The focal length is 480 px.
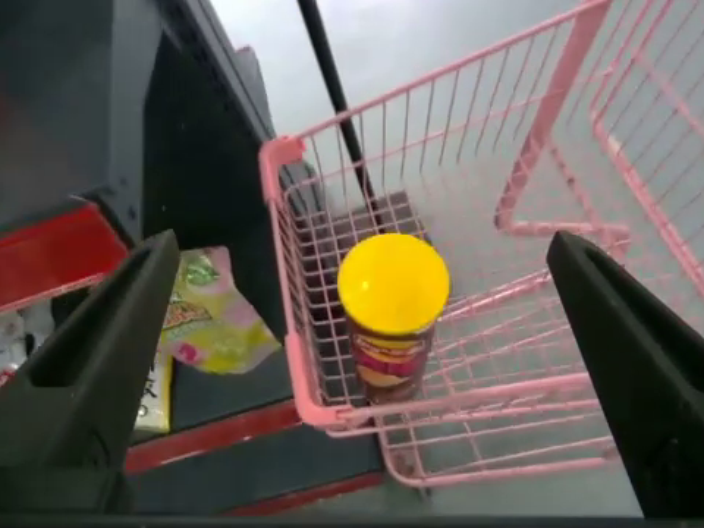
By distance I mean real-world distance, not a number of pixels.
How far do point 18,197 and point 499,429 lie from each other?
90.4 cm

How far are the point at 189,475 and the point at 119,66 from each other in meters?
0.910

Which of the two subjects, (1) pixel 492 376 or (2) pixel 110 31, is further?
(1) pixel 492 376

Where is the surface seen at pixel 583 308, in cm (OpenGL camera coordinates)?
(5.3, -1.0, -11.3)

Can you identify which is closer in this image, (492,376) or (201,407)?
(201,407)

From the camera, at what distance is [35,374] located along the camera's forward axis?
77 mm

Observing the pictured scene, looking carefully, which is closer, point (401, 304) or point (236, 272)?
point (401, 304)

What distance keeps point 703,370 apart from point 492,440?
94.4cm

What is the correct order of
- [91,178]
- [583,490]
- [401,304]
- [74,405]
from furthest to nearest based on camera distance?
[583,490]
[401,304]
[91,178]
[74,405]

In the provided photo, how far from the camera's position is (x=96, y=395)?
78mm

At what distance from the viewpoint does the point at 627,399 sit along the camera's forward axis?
0.308ft

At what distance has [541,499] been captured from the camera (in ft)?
3.035

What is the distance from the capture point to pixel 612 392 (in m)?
0.100

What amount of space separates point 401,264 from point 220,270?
0.247 metres

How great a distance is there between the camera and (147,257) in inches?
4.30

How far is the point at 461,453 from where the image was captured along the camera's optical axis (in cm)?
93.7

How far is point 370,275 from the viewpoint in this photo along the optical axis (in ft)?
1.002

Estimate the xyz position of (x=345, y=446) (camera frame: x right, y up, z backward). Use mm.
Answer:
(-14, -362, -945)

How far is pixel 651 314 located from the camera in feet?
0.319

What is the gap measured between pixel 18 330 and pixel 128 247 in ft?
1.893

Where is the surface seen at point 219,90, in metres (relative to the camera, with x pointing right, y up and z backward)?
(-0.153, 0.200, -0.542)

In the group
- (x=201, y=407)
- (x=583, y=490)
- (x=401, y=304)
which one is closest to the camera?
(x=401, y=304)

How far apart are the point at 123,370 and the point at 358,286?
218 mm
